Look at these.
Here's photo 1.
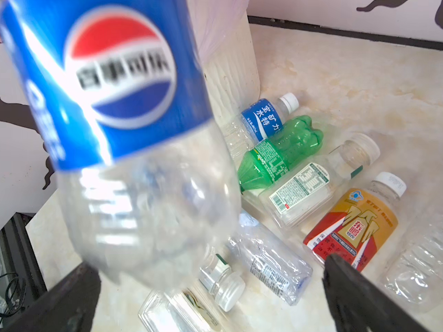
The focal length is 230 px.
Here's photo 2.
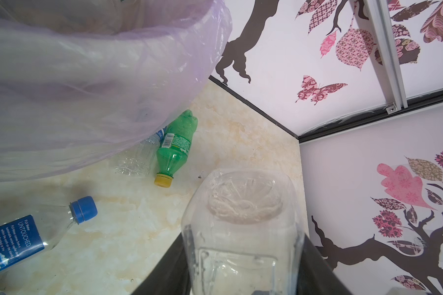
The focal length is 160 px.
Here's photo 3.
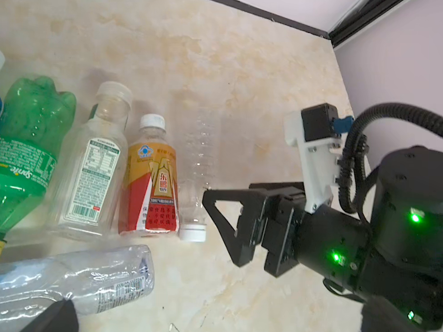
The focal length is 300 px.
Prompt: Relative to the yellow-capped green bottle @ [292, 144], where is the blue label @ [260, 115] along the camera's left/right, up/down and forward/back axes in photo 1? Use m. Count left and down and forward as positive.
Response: (0.04, -0.04, 0.03)

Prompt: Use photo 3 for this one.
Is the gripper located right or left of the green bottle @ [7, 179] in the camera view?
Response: right

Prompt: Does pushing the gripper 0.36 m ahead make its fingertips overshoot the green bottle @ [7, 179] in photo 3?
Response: Yep.

